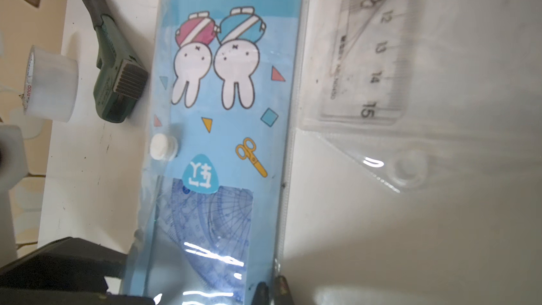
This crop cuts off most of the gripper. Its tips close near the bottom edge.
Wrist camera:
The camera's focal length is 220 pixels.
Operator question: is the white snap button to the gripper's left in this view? yes
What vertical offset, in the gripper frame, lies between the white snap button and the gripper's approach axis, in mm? 45 mm up
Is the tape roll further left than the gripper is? yes
